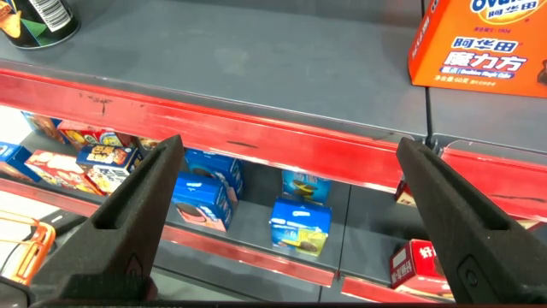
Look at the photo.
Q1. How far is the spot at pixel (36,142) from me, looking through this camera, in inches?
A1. 29.0

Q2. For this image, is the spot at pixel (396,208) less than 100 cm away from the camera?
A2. yes

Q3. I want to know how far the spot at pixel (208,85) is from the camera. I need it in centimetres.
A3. 24.4

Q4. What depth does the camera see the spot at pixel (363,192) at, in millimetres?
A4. 661

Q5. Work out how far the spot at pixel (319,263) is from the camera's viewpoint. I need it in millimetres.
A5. 581

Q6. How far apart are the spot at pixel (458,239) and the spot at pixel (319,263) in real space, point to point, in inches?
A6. 21.3

